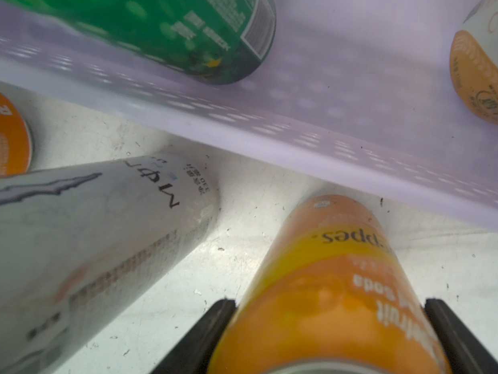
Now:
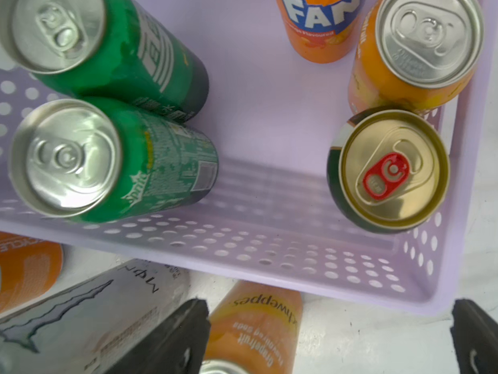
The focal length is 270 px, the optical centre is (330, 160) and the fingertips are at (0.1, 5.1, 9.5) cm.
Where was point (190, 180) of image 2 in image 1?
[244, 8]
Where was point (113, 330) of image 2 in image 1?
[98, 261]
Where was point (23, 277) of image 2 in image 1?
out of view
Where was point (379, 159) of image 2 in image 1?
out of view
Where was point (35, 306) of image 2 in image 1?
out of view
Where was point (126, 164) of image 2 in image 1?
out of view
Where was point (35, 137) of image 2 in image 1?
out of view
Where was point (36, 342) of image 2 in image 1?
out of view
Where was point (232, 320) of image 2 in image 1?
[342, 270]
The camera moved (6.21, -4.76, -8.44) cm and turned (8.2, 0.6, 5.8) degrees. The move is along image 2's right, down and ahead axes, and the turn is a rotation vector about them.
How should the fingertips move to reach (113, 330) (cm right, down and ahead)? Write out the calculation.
In image 1: (98, 261)
Lens distortion: small
With the camera's turn undone = (98, 261) rotated by (-8.2, -0.6, -5.8) degrees = (90, 335)
Shift in x = 90 - 113 = -23 px
Pixels from centre = 90 - 330 = -240 px
Depth = (focal length × move right - pixels from centre × move ahead) / shift = (270 × 6.21 - (-240) × (-8.44)) / (-23) = (1676.7 - 2025.6) / (-23) = -348.9 / (-23) = 15.2 cm
Right of the camera ≈ -12.3 cm
Down from the camera ≈ 9.0 cm
Offset = (right, down, depth) - fingertips = (-12.3, 9.0, 15.2) - (0.1, 5.1, 9.5) = (-12.4, 3.9, 5.7) cm
Would closing now pinch that exact spot? no
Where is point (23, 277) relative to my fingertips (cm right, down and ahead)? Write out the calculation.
In image 1: out of view, so can't triangulate
Depth by eye ≈ 20.6 cm
Right of the camera ≈ -23.6 cm
Down from the camera ≈ 8.3 cm
Offset = (right, down, depth) - fingertips = (-23.6, 8.3, 20.6) - (0.1, 5.1, 9.5) = (-23.7, 3.2, 11.1) cm
Would closing now pinch that exact spot? no
